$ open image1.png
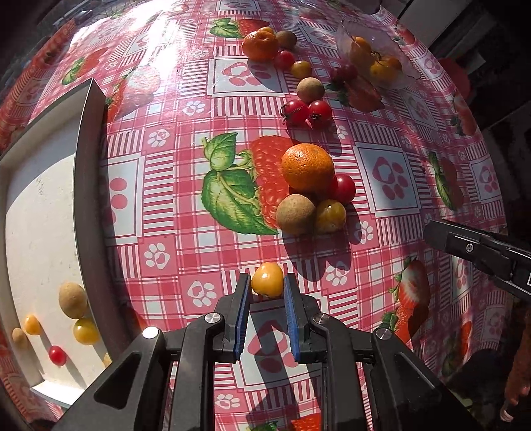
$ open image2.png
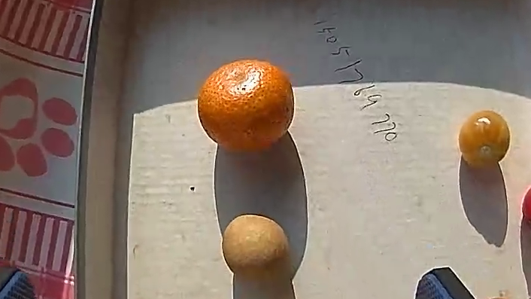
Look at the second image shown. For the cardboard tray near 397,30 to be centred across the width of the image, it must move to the left.
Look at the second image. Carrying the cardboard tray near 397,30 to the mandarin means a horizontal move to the left in the frame.
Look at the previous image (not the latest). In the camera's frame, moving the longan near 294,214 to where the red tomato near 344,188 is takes 37 millimetres to the right, 20 millimetres up and 11 millimetres forward.
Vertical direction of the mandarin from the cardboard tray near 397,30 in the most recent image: down
